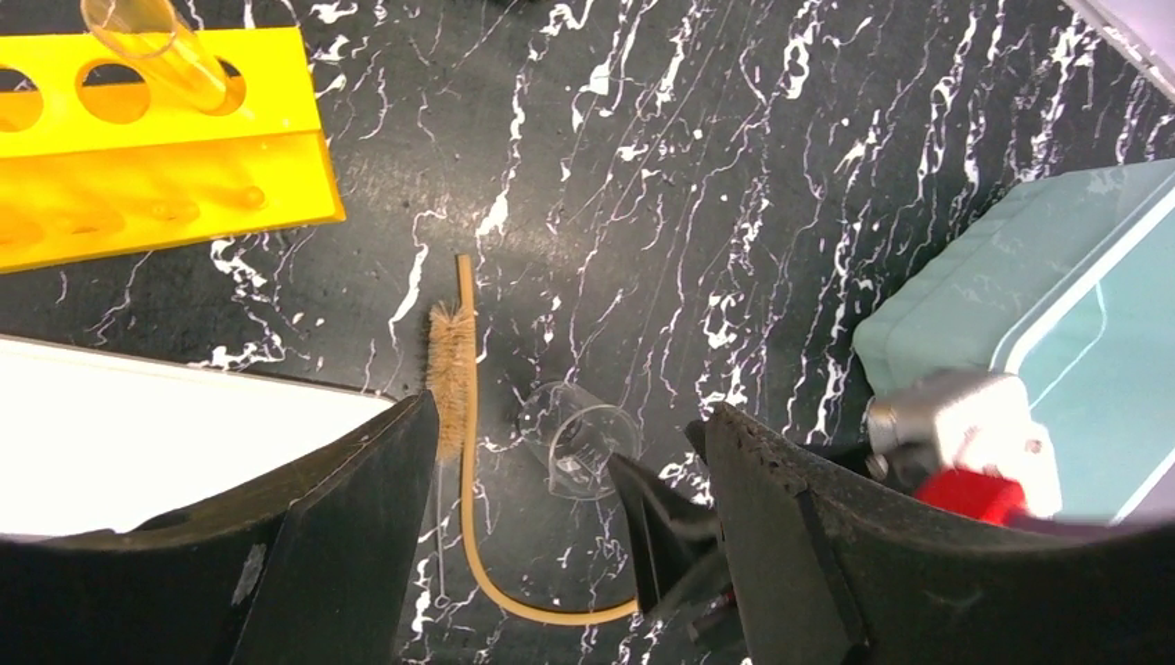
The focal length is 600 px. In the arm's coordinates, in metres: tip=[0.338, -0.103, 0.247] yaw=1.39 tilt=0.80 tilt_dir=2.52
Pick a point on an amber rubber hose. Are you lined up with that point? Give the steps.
Amber rubber hose: pixel (524, 610)
Spot straight below the gripper: (415, 307)
Gap right in the image ≈ 0.065 m
Gap up in the image ≈ -0.218 m
Image right, in the arm's axes = (cos(yaw), sin(yaw)) = (cos(1.39), sin(1.39)) = (0.180, 0.984)
Image up, in the arm's axes = (-sin(yaw), cos(yaw)) = (-0.984, 0.180)
Move = gap right · image right + gap up · image up = 0.065 · (0.180, 0.984) + (-0.218) · (-0.984, 0.180) = (0.226, 0.025) m
Target = tip + move = (0.338, -0.103) + (0.226, 0.025) = (0.564, -0.078) m
Length of the move = √(0.226² + 0.025²) = 0.227 m
Lined up (within 0.02 m)? 0.227 ≥ 0.02, so no
